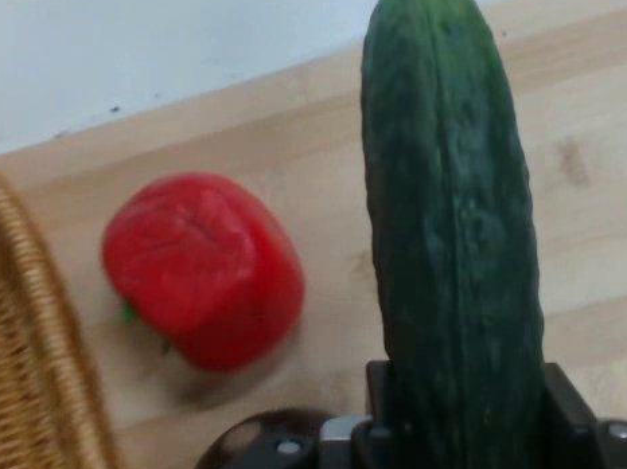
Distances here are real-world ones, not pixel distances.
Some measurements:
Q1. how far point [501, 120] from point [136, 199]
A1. About 195 mm.

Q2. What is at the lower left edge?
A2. It is a woven wicker basket.

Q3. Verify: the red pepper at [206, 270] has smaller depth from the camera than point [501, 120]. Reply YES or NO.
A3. NO.

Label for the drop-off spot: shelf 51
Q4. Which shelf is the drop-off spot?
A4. Shelf 51

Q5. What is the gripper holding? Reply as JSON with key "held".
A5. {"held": "cucumber"}

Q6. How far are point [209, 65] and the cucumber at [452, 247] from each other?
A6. About 266 mm.

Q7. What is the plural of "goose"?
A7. The plural of "goose" is "geese".

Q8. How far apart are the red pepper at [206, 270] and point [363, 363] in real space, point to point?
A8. About 88 mm.

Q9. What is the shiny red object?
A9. It looks like a red bell pepper.

